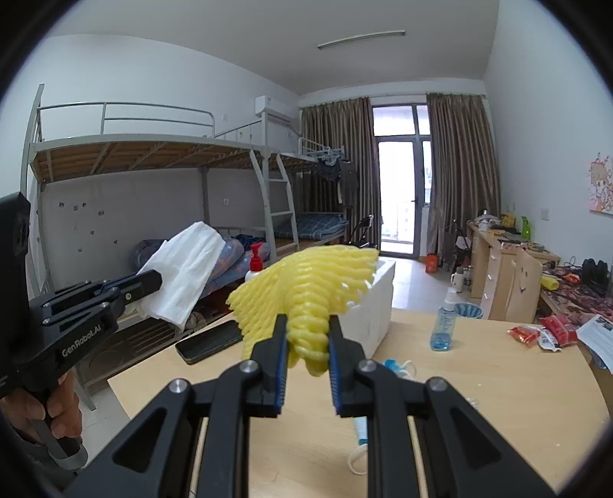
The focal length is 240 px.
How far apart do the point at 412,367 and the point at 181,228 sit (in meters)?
2.518

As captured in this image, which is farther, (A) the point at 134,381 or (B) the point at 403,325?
(B) the point at 403,325

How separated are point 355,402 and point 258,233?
2.787 metres

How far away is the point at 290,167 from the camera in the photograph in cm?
308.9

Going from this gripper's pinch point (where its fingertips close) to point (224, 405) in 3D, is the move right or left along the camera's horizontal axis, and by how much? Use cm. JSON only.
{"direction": "left", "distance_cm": 2.6}

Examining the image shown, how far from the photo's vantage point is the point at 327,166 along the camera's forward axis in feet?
9.149

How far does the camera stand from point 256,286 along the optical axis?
14.5 cm

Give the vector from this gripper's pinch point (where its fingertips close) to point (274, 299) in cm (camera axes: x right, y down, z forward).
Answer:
(-1.9, -1.4, 0.3)

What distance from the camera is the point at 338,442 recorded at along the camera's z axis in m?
0.222

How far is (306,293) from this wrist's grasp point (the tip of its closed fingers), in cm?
3.0

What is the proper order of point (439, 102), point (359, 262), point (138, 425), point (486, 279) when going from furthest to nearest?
point (439, 102)
point (486, 279)
point (359, 262)
point (138, 425)

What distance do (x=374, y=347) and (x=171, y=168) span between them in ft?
8.306

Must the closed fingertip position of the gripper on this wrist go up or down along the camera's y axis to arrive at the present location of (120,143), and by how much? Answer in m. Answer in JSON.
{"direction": "up", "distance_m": 0.725}

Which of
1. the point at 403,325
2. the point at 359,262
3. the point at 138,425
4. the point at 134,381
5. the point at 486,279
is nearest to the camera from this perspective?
the point at 138,425

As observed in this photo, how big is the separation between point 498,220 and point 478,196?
2.790ft

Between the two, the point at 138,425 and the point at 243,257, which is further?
the point at 243,257

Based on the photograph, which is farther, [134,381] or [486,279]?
[486,279]

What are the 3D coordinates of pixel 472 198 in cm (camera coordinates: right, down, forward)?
(236.5, -89.7, 265.0)

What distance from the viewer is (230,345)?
0.430 m

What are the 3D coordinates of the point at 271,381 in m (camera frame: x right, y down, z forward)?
(-0.012, 0.041, 0.072)

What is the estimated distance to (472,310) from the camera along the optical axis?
1361 mm

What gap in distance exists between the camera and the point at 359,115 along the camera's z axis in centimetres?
321.7

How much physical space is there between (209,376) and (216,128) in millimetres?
2920

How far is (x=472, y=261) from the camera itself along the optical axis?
217.5 centimetres

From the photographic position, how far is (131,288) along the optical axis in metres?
0.153

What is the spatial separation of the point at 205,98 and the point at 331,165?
72.15 inches

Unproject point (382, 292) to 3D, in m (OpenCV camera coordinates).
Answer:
(0.130, 0.053, 0.386)
